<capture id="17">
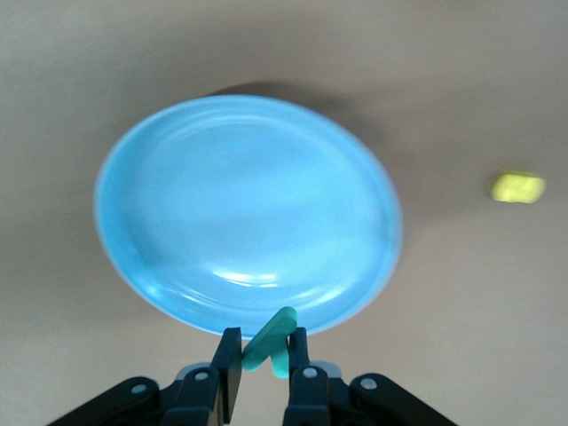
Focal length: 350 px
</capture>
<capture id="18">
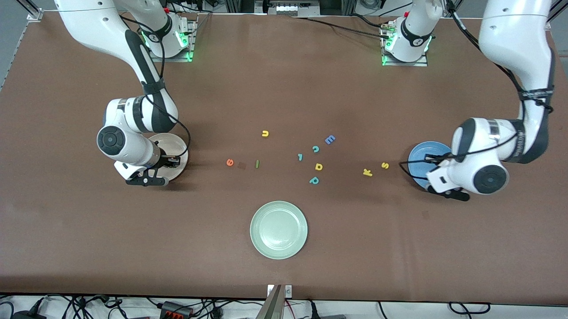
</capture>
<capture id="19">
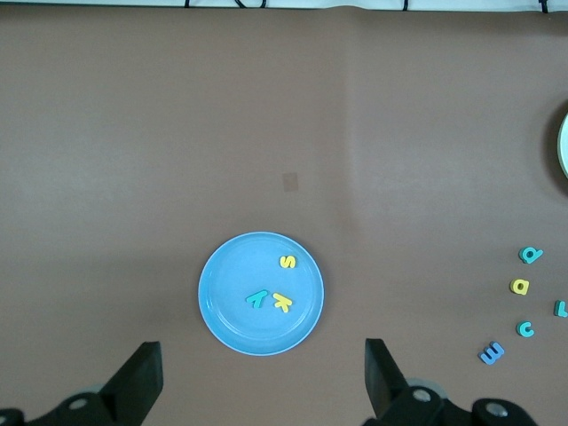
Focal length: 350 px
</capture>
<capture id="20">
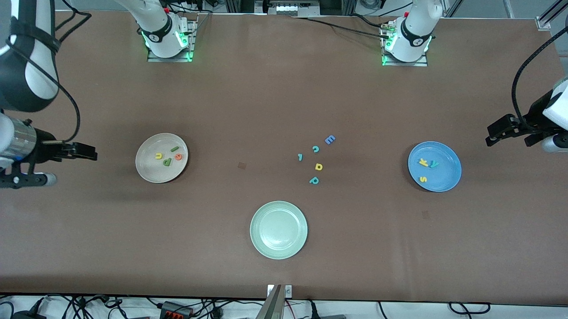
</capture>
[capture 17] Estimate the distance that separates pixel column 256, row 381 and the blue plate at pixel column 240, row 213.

21.8 centimeters

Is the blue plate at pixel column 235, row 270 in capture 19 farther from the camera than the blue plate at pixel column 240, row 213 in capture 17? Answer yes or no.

Yes

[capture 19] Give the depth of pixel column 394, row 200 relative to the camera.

56.7 centimeters

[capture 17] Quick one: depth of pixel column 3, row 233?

26.9 centimeters

